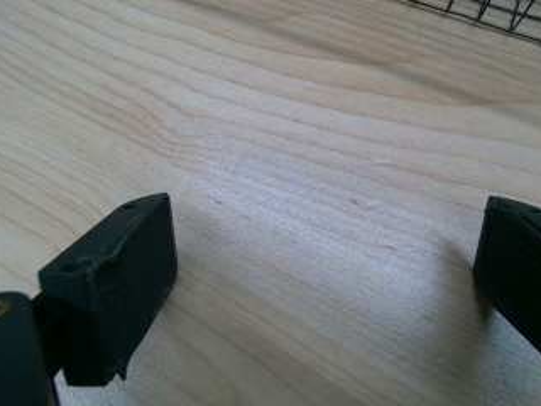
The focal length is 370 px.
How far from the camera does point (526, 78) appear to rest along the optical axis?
127mm

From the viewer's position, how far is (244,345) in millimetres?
92

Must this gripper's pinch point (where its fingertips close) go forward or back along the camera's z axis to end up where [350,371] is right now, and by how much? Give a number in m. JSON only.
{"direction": "back", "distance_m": 0.023}

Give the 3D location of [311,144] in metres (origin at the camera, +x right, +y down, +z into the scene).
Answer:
(0.014, -0.019, 0.119)

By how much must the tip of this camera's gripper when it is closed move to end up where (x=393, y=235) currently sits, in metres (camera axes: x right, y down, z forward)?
(0.019, 0.003, -0.008)

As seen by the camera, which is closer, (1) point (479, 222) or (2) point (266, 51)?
(1) point (479, 222)

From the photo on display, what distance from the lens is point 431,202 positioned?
10.7 centimetres

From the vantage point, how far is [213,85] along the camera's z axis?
132mm

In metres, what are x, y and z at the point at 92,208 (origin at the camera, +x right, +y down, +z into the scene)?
(-0.053, 0.002, 0.112)

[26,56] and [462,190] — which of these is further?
[26,56]

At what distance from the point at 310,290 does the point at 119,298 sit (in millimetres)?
49

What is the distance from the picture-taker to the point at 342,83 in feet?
0.425

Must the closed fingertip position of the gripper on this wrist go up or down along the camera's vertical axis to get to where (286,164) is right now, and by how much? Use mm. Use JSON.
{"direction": "up", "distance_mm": 18}

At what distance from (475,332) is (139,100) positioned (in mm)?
126

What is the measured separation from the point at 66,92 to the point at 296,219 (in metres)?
0.095

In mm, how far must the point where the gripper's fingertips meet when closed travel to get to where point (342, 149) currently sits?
25

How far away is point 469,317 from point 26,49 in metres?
0.177

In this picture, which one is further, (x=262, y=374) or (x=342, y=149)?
(x=342, y=149)

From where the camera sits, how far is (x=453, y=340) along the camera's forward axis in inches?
3.53

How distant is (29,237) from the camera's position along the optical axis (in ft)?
0.358

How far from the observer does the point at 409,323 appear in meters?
0.092

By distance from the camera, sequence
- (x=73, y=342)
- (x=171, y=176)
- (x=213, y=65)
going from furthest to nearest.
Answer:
(x=213, y=65) → (x=171, y=176) → (x=73, y=342)

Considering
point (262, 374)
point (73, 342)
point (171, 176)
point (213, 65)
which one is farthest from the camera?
point (213, 65)

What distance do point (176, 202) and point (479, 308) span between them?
89 millimetres

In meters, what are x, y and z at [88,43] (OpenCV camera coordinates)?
(-0.069, -0.061, 0.145)

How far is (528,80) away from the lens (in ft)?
0.414
